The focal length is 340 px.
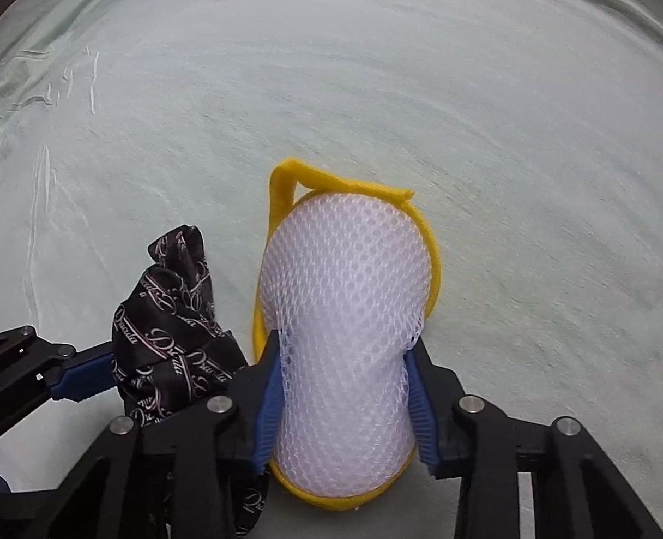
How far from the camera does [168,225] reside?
168mm

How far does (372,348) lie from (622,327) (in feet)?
0.386

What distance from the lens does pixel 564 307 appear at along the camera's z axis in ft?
0.382

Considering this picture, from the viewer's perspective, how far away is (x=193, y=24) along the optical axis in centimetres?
22.7

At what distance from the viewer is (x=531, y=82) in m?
0.143

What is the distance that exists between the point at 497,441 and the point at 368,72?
183 millimetres

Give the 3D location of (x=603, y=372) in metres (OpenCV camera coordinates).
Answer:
(0.116, 0.046, 0.105)

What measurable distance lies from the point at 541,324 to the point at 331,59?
0.182 meters

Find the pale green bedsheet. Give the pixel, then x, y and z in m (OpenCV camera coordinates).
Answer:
(505, 129), at (0.086, -0.069, 0.140)

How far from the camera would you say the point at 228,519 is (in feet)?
0.161

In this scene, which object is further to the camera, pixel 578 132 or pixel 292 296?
pixel 578 132

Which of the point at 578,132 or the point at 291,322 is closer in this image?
the point at 291,322

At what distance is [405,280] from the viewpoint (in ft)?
0.347

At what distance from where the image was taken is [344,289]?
0.100 meters

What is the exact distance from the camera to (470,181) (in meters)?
0.139

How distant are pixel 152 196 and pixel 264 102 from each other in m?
0.086

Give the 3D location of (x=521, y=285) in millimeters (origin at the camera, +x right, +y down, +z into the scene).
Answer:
(78, 7, 123)

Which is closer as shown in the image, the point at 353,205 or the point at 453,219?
the point at 353,205
